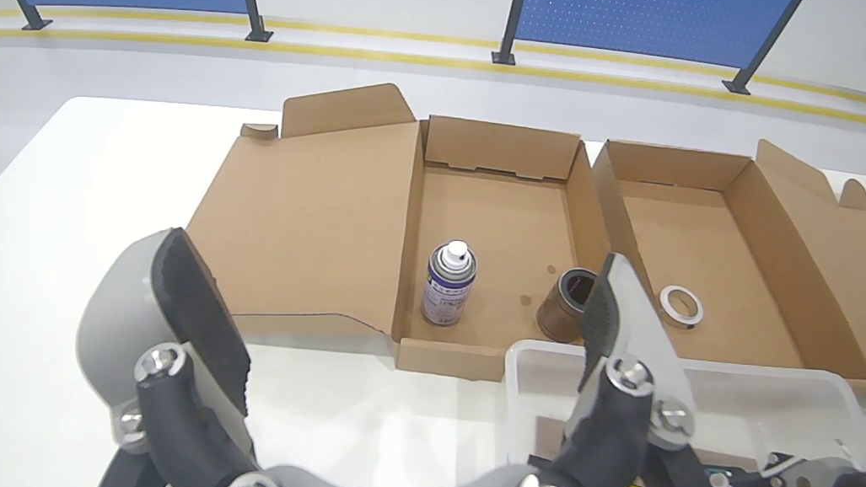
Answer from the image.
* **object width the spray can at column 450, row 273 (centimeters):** 4.1
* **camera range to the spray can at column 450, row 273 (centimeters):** 35.3
